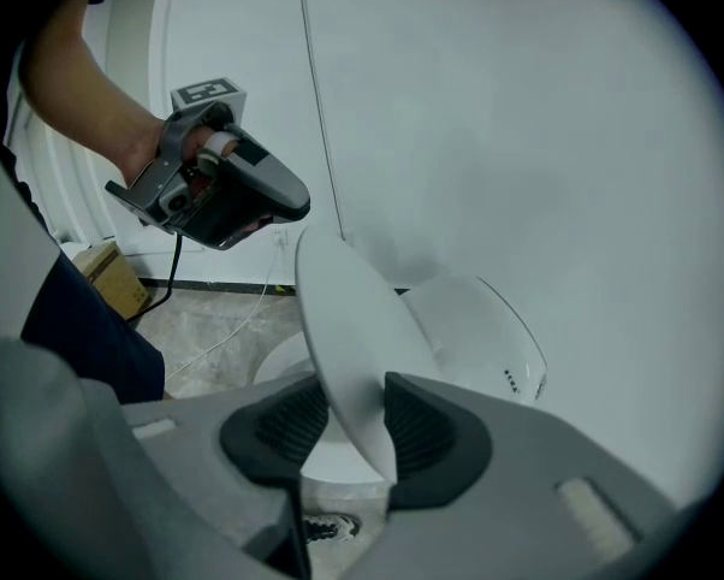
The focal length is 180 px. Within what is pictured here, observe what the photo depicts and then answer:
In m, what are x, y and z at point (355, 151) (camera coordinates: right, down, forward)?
(-0.024, -0.573, 0.638)

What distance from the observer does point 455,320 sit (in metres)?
0.418

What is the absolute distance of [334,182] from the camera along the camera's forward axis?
2.368 feet

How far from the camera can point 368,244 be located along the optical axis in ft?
3.097

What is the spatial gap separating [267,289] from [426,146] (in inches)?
45.99

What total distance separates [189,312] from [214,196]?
1.313 meters

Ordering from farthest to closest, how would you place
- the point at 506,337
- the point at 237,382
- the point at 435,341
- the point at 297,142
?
1. the point at 237,382
2. the point at 297,142
3. the point at 435,341
4. the point at 506,337

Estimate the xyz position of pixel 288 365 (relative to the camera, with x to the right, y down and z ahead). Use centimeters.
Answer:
(-17.7, 18.3, 40.4)

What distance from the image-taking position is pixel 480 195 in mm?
698

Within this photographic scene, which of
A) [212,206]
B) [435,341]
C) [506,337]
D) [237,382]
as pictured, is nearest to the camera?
[212,206]

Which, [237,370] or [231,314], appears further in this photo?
[231,314]

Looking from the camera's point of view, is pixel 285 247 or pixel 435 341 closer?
pixel 435 341

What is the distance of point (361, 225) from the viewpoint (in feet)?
2.853

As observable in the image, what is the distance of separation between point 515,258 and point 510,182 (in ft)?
0.987

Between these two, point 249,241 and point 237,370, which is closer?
point 237,370

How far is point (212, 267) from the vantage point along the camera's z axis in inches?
37.95

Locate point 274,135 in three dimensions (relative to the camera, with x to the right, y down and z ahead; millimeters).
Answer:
(-356, -636, 562)

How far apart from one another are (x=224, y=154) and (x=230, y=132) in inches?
0.99

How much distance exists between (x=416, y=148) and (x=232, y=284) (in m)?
1.298

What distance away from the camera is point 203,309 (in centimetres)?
96.2

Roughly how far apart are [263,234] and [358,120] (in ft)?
2.289

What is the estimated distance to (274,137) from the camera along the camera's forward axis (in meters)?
0.568

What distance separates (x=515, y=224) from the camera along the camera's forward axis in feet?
1.817
